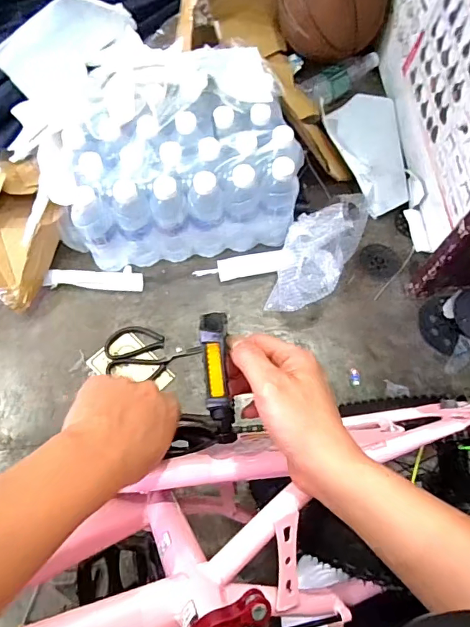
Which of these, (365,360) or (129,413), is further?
(365,360)

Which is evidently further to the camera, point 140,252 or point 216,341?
point 140,252

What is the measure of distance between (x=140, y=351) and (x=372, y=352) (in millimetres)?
417

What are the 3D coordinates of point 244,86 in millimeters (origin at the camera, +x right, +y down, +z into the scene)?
(16, -372, 762)

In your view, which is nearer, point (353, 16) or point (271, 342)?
point (271, 342)

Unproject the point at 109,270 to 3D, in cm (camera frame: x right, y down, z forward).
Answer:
(-23.7, -8.0, 87.5)

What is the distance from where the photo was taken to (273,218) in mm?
807

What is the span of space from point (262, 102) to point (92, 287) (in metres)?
0.445

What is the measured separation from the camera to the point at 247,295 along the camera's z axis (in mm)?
879

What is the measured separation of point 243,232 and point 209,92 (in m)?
0.236

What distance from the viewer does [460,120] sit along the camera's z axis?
765mm

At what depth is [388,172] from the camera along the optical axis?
3.101 ft

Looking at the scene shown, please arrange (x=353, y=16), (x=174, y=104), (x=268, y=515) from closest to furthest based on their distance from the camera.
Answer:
(x=268, y=515), (x=174, y=104), (x=353, y=16)

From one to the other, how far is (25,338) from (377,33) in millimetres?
964

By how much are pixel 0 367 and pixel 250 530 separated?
631 millimetres

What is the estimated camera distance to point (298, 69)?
3.472 feet

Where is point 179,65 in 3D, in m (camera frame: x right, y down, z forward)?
(-0.088, -0.398, 0.746)

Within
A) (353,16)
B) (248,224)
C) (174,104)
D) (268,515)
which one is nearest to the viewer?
(268,515)

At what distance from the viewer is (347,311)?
2.853ft

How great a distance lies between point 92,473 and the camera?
313 millimetres

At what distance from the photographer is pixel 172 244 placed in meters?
0.817

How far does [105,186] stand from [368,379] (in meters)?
0.543

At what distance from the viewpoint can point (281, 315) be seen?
0.866 m
